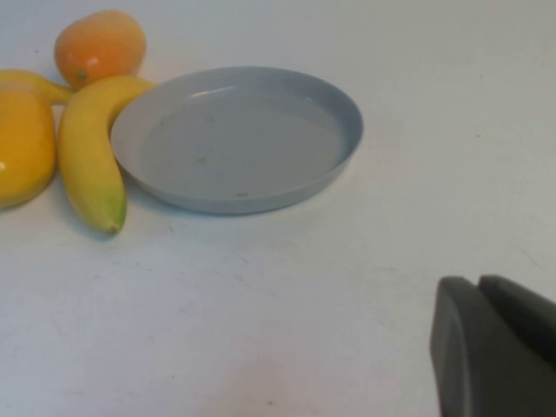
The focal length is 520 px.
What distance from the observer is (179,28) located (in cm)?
53.1

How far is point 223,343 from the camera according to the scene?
25.1 centimetres

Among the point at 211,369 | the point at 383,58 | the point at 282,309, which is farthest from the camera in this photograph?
the point at 383,58

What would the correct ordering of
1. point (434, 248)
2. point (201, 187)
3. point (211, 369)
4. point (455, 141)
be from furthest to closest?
point (455, 141) > point (201, 187) > point (434, 248) > point (211, 369)

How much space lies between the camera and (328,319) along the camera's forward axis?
0.26m

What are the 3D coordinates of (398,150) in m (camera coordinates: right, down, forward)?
(0.091, -0.045, 0.371)

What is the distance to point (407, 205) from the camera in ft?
1.07

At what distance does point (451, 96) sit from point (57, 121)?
30.8cm

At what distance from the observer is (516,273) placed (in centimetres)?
28.4

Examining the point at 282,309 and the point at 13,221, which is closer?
the point at 282,309

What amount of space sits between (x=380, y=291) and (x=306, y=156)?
0.12 metres

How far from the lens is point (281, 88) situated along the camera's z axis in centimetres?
41.2

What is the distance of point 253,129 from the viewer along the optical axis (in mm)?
382

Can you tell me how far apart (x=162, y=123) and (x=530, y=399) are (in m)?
0.35

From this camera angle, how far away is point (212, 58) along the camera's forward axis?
0.48 metres

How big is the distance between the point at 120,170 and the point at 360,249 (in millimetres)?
165

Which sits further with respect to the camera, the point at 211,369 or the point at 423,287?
the point at 423,287

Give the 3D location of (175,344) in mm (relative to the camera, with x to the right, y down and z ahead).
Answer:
(-46, 62, 251)

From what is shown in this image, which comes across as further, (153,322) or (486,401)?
(153,322)

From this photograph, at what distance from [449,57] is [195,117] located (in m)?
0.25

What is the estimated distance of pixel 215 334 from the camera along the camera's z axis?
0.26 m

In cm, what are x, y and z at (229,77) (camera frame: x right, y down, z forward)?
(-3.2, -10.8, 41.5)

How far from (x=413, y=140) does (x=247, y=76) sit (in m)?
0.14
